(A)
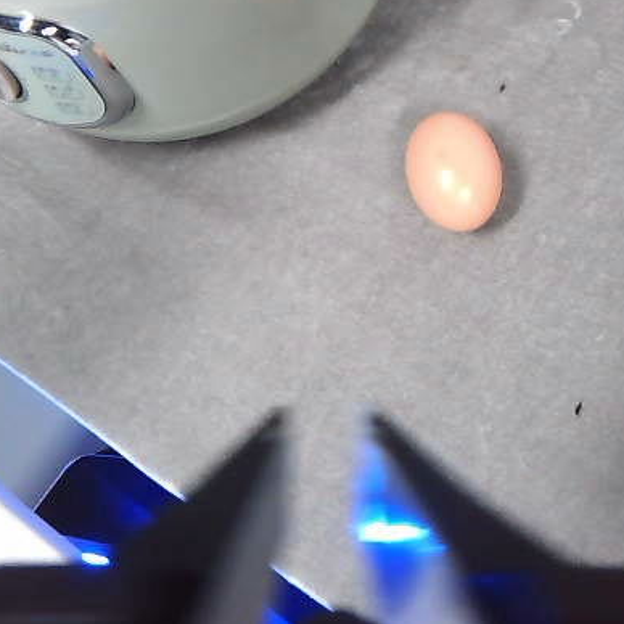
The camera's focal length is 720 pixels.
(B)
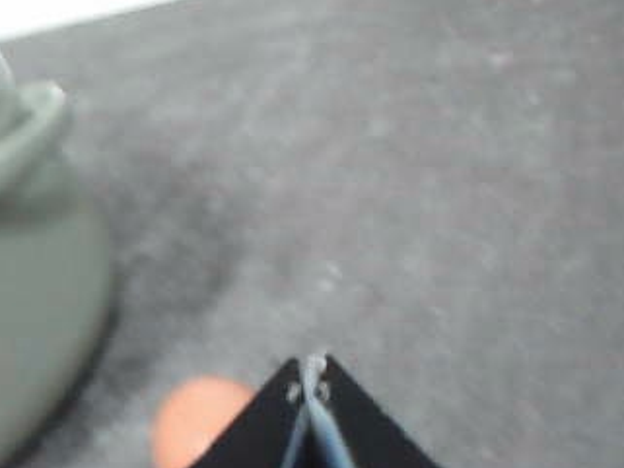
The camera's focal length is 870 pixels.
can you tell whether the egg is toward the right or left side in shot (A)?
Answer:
Right
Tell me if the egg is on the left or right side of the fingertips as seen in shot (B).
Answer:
Left
